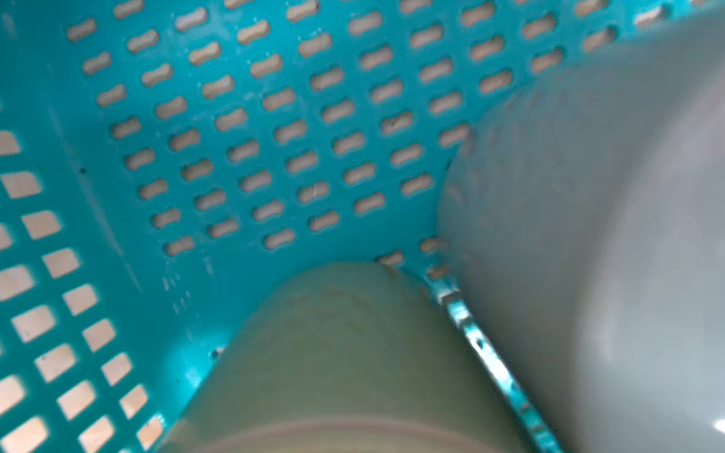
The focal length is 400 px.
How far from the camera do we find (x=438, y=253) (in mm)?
127

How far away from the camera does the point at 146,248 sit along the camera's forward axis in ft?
0.41

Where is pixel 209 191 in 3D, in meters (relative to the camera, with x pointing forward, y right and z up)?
(0.124, -0.048, 0.010)

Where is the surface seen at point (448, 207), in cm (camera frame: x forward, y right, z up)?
(11.0, 2.3, 0.5)

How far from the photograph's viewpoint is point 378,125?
121 millimetres

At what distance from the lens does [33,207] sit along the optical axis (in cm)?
10.6

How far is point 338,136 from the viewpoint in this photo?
4.79 inches

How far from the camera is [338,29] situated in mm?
117

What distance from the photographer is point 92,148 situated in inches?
4.72

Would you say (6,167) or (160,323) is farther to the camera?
(160,323)

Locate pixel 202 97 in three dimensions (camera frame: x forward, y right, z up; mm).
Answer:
(119, -48, 36)

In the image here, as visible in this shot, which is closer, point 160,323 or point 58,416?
point 58,416

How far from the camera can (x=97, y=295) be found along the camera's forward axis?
0.12m

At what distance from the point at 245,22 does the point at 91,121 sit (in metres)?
0.05

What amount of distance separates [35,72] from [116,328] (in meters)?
0.07

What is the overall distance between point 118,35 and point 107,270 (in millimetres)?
65

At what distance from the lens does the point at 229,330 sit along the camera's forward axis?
0.13m

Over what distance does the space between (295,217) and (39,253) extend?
0.07 meters

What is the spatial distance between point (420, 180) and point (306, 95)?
42 mm

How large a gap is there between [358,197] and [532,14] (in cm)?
6.9
